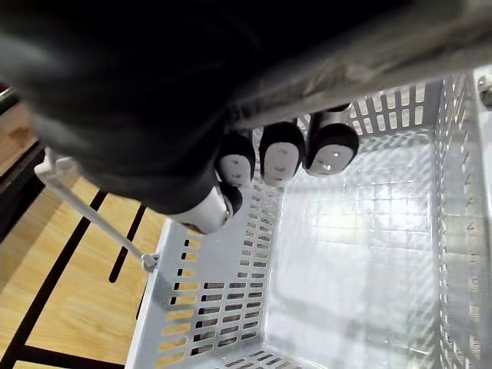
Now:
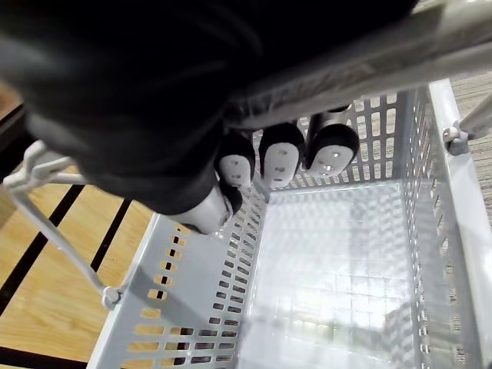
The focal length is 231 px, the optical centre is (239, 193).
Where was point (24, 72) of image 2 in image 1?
on the gripper
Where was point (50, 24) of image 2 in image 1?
on the gripper
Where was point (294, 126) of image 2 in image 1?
on the gripper
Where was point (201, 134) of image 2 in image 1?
on the gripper
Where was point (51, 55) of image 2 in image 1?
on the gripper
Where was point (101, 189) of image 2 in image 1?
on the gripper
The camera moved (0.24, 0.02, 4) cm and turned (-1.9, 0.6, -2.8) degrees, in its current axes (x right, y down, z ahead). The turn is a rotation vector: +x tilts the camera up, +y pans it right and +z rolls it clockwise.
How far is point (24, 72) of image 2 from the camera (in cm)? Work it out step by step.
In image 1: it moves with the camera, so can't triangulate
Estimated depth ≈ 4.0 cm
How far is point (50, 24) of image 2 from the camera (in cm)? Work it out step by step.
In image 1: it moves with the camera, so can't triangulate
Estimated depth ≈ 3.6 cm
